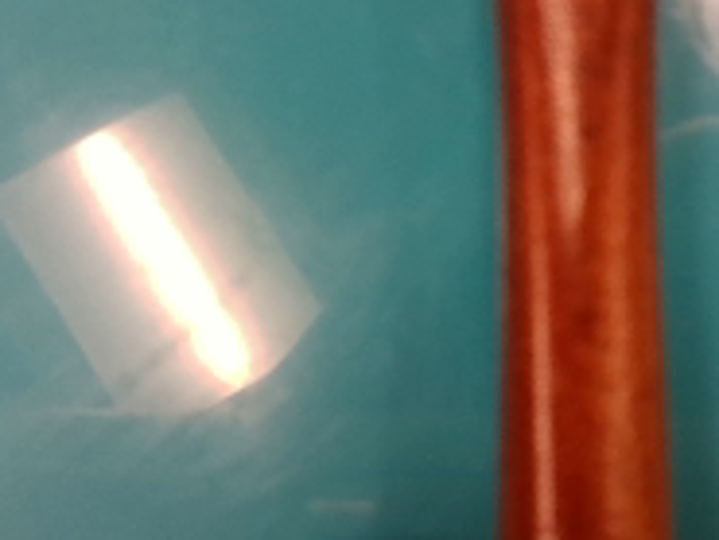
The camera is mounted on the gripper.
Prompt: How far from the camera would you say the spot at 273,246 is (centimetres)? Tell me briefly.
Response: From where the picture was taken, the spot at 273,246 is about 7.8 centimetres away.

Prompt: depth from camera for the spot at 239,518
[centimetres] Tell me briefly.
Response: The estimated depth of the spot at 239,518 from the camera is 8.0 centimetres.

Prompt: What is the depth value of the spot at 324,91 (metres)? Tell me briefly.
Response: The depth of the spot at 324,91 is 0.077 metres.

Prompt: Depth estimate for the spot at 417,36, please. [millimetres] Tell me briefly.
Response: In this image, the depth of the spot at 417,36 is roughly 76 millimetres.

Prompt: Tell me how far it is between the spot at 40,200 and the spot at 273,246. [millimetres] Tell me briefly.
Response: The spot at 40,200 and the spot at 273,246 are 15 millimetres apart.

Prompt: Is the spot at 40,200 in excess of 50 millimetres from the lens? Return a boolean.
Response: true

